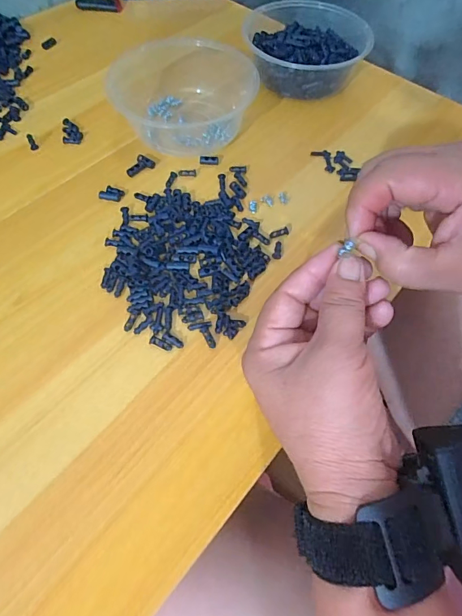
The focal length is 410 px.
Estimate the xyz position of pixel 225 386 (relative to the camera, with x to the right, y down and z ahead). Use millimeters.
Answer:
(-3, 52, 290)

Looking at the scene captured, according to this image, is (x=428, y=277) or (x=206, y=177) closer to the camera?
(x=428, y=277)

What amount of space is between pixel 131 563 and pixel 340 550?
12.9 cm

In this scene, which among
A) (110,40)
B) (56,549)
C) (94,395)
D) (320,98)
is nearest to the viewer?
(56,549)

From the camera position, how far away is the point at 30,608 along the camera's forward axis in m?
0.240

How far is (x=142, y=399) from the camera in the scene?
28.6 cm

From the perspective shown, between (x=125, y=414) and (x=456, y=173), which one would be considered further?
(x=125, y=414)

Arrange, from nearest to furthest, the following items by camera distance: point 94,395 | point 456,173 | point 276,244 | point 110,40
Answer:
point 456,173
point 94,395
point 276,244
point 110,40

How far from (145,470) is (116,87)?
367 mm

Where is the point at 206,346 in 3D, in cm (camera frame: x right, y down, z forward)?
(-1.7, 2.5, 30.2)

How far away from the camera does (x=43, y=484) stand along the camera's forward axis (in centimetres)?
26.5

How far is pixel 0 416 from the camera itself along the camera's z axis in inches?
11.11

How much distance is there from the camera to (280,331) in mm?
216

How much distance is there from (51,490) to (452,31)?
0.928 metres

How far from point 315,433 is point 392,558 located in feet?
0.174

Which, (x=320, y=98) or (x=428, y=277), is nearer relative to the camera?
(x=428, y=277)

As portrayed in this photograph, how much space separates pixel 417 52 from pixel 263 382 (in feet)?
2.814

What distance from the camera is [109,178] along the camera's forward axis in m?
0.376

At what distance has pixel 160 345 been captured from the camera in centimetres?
30.0

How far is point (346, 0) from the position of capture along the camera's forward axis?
769mm

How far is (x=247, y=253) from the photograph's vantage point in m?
0.334

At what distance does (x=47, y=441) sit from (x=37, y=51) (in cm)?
45.8

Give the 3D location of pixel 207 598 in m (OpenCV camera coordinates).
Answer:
(-0.014, 0.180, 0.283)
